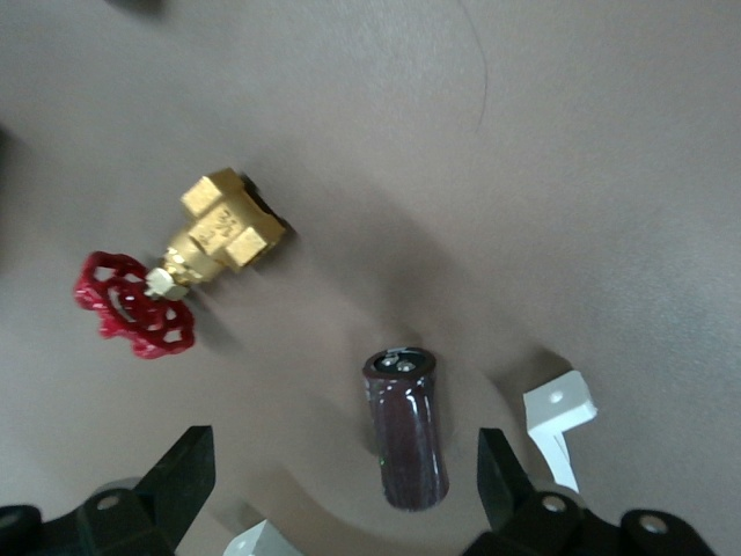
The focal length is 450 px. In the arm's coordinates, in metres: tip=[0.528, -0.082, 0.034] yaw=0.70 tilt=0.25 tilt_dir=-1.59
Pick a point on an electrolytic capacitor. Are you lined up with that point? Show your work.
Electrolytic capacitor: at (405, 430)
Where the gripper would land: (367, 393)
Offset right in the picture ≈ 0.020 m
Offset up in the picture ≈ 0.000 m
Picture right, in the arm's axes = (cos(yaw), sin(yaw)) = (cos(0.70), sin(0.70)) = (0.765, 0.644)
Picture up, in the arm's axes = (-sin(yaw), cos(yaw)) = (-0.644, 0.765)
Move = offset right · picture right + offset up · picture up = 0.020 · (0.765, 0.644) + 0.000 · (-0.644, 0.765) = (0.015, 0.013) m
Target = tip + move = (0.528, -0.082) + (0.015, 0.013) = (0.543, -0.069) m
Length of the move = √(0.015² + 0.013²) = 0.01985 m
Lined up (within 0.02 m)? 0.01985 < 0.02, so yes
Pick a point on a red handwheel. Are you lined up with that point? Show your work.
Red handwheel: at (144, 313)
Where the gripper would land: (367, 393)
Offset right in the picture ≈ -0.082 m
Offset up in the picture ≈ 0.047 m
Picture right, in the arm's axes = (cos(yaw), sin(yaw)) = (cos(0.70), sin(0.70)) = (0.765, 0.644)
Picture up, in the arm's axes = (-sin(yaw), cos(yaw)) = (-0.644, 0.765)
Move = offset right · picture right + offset up · picture up = -0.082 · (0.765, 0.644) + 0.047 · (-0.644, 0.765) = (-0.093, -0.017) m
Target = tip + move = (0.528, -0.082) + (-0.093, -0.017) = (0.435, -0.099) m
Length of the move = √((-0.093)² + (-0.017)²) = 0.095 m
Lined up (within 0.02 m)? 0.095 ≥ 0.02, so no
